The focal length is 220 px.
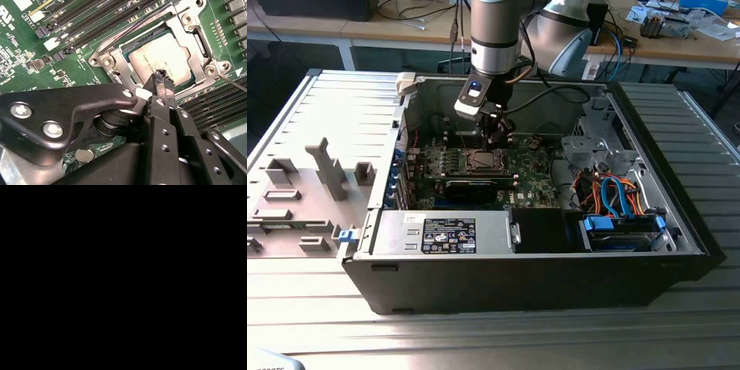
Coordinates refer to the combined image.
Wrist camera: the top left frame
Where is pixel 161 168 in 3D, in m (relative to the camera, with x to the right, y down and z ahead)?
(0.013, 0.025, 0.072)

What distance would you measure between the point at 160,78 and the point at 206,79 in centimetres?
5.1

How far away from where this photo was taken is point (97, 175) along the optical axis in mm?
68

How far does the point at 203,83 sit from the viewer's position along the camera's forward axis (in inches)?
7.25

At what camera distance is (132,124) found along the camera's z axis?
11.6cm

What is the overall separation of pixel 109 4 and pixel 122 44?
30 millimetres

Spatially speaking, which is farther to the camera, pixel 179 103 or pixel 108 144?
pixel 108 144

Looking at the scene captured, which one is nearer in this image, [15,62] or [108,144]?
[15,62]

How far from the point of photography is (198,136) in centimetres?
10.4

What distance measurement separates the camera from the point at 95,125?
0.364 feet

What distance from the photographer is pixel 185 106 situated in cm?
19.6

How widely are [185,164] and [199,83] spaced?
0.108m

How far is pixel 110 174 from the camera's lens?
0.231 ft

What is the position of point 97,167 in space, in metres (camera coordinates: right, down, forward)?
(-0.008, 0.024, 0.071)

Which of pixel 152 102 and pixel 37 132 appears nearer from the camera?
pixel 37 132

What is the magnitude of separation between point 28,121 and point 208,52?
145 mm

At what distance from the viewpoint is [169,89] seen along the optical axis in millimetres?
150
